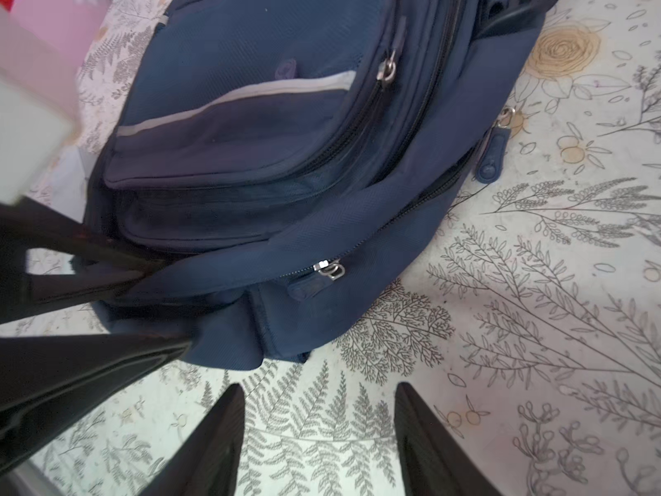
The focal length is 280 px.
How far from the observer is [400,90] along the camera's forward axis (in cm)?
13.2

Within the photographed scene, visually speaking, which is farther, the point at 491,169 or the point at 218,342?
the point at 491,169

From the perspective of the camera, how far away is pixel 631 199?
147 millimetres

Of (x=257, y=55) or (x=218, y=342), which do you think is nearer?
(x=218, y=342)

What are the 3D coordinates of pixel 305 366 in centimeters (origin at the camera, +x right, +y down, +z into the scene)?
(-1.7, 7.3, 18.5)

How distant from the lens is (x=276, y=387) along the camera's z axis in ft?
0.62

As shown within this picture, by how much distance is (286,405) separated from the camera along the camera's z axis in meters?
0.18

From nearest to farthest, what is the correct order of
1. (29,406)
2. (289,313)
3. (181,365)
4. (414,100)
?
1. (29,406)
2. (414,100)
3. (289,313)
4. (181,365)

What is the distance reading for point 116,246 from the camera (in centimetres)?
13.8

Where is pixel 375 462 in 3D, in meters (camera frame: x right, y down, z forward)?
(0.024, 0.110, 0.156)

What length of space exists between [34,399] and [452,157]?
0.18m

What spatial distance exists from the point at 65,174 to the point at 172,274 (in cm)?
35.1

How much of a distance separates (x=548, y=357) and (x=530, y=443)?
3.8 cm

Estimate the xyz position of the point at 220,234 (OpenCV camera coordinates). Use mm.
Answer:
(-58, -7, 144)

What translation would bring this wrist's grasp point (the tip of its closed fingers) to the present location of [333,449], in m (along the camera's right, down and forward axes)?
(0.006, 0.062, 0.070)

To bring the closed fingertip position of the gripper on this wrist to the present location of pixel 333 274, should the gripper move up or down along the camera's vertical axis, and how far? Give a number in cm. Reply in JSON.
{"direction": "up", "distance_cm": 3.6}

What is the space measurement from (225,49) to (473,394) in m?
0.25

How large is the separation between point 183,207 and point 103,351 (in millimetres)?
82

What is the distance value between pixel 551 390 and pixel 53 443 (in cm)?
39.6

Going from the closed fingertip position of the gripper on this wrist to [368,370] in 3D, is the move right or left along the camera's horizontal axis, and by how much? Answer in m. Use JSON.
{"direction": "right", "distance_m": 0.027}

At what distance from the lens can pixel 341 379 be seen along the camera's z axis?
6.88 inches

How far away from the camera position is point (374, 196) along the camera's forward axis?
116 mm

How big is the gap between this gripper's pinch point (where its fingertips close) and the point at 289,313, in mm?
63

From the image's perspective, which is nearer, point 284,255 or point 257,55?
point 284,255

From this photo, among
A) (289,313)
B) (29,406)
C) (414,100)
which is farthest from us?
(289,313)

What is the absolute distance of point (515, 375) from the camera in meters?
0.14

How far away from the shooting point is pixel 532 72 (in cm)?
18.4
